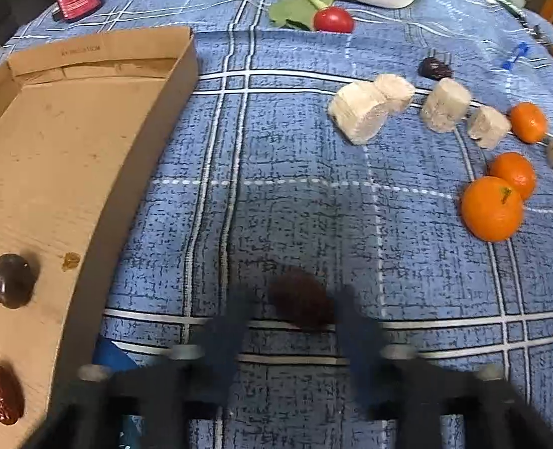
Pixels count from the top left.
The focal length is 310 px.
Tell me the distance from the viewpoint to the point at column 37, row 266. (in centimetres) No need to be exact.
13

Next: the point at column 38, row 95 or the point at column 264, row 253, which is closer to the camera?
point at column 264, row 253

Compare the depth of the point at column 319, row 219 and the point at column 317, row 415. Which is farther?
point at column 319, row 219

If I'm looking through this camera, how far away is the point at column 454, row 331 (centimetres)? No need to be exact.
12

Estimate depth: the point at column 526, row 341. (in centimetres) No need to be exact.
12

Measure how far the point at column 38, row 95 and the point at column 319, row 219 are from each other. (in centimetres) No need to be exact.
25

